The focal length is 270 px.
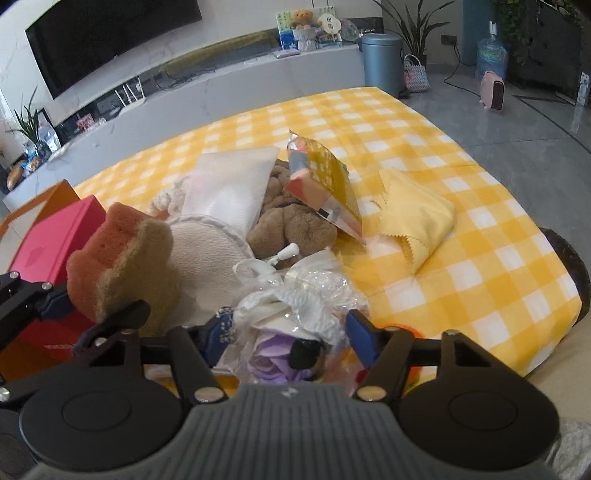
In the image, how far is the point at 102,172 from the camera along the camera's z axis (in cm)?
51.6

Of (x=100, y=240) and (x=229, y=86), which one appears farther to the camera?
(x=229, y=86)

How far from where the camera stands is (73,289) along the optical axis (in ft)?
0.364

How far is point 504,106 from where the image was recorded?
1.214 meters

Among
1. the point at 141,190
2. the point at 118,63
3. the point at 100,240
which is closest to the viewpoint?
the point at 100,240

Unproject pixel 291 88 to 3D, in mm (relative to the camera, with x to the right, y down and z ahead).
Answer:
(-3, -962, 1458)

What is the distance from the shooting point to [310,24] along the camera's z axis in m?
1.297

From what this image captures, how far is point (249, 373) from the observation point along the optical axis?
119 mm

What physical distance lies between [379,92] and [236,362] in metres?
0.566

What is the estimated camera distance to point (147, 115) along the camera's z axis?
1391 mm

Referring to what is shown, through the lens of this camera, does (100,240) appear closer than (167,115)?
Yes

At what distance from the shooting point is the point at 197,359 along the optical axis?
71 millimetres

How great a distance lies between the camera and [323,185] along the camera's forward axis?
21.4 cm

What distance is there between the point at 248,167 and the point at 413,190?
17.2cm

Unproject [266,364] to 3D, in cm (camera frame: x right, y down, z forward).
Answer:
(-1.1, 5.1, 11.4)

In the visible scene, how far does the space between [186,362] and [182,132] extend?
1775 mm

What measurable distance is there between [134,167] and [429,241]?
526mm

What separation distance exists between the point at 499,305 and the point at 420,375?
95mm

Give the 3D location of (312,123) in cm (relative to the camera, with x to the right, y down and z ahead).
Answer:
(3.3, -20.7, 42.3)

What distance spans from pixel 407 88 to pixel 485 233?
160.0 centimetres

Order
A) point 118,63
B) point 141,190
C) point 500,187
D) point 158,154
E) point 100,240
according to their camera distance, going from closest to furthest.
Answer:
point 100,240 < point 500,187 < point 141,190 < point 158,154 < point 118,63

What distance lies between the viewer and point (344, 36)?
134.8 centimetres
